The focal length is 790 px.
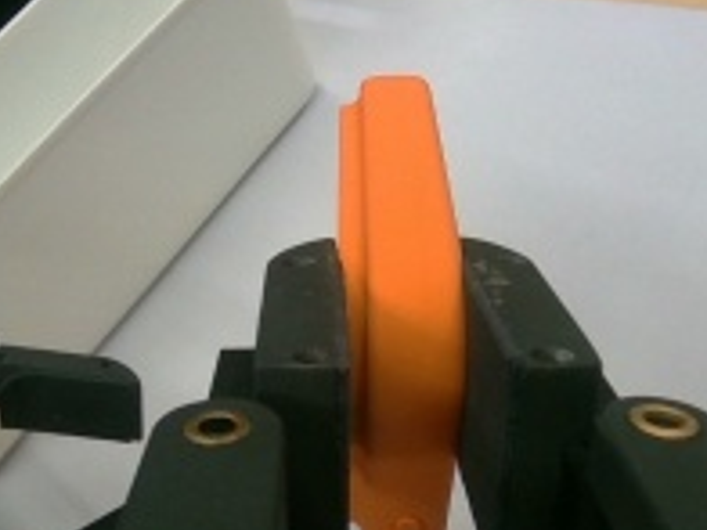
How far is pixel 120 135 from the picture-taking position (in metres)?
0.33

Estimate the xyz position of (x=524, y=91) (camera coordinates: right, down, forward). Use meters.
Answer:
(0.079, -0.079, 0.370)

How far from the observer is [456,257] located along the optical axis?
9.3cm

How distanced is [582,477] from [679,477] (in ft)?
0.04

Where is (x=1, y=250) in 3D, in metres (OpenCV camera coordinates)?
(-0.138, -0.005, 0.305)

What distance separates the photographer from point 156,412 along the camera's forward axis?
0.33m

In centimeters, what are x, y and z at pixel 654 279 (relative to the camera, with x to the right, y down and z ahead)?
(10.9, 0.6, 28.6)

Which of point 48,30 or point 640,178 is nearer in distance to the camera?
point 640,178

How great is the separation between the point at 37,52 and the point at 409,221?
0.35 meters

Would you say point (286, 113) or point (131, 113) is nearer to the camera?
point (131, 113)

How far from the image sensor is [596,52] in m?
0.37

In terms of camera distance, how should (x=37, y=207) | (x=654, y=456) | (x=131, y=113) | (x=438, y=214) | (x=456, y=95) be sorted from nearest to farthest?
1. (x=654, y=456)
2. (x=438, y=214)
3. (x=37, y=207)
4. (x=131, y=113)
5. (x=456, y=95)

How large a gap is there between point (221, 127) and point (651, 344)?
0.709ft

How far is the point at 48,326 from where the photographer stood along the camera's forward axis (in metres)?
0.33

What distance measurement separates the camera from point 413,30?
0.43 meters

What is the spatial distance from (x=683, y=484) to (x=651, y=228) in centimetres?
25.3

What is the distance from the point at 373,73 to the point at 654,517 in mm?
378

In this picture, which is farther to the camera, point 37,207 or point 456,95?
point 456,95

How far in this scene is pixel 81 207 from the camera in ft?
1.08

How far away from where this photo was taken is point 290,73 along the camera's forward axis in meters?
0.40

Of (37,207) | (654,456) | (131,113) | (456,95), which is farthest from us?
(456,95)

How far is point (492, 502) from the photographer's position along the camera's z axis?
0.267ft

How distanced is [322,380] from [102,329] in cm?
30.3
